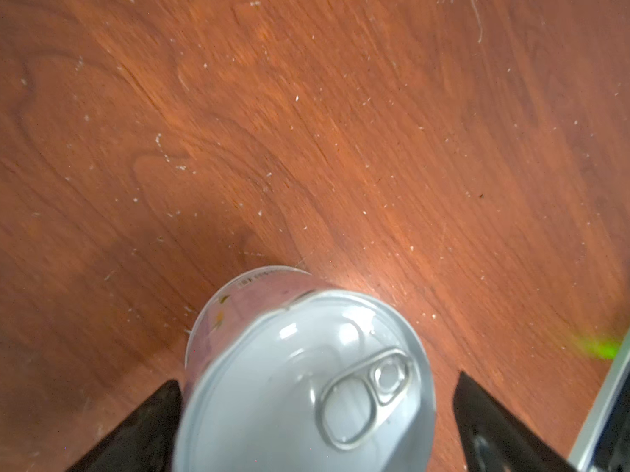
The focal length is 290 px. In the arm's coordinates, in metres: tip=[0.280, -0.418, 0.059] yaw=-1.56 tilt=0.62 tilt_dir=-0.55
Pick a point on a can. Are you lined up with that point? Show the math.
Can: at (308, 391)
Going straight down, the gripper lands at: (316, 394)
Gap right in the picture ≈ -0.008 m
Gap up in the picture ≈ 0.009 m
Picture right, in the arm's axes = (cos(yaw), sin(yaw)) = (cos(-1.56), sin(-1.56)) = (0.011, -1.000)
Picture up, in the arm's axes = (-sin(yaw), cos(yaw)) = (1.000, 0.011)
Move = gap right * picture right + gap up * picture up = -0.008 * (0.011, -1.000) + 0.009 * (1.000, 0.011) = (0.009, 0.008) m
Target = tip + move = (0.280, -0.418) + (0.009, 0.008) = (0.289, -0.410) m
Length of the move = sqrt(0.009^2 + 0.008^2) = 0.012 m
Lined up (within 0.02 m)? 0.012 < 0.02, so yes
